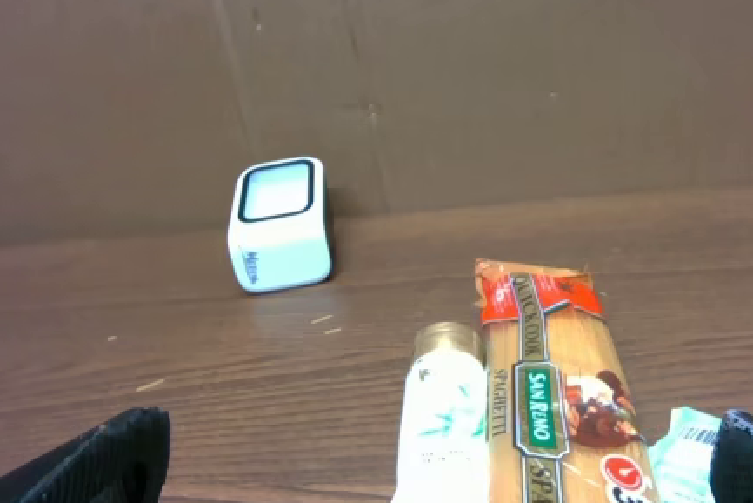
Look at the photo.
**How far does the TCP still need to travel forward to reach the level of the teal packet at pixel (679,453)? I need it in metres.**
0.139 metres

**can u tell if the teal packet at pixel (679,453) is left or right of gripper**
Right

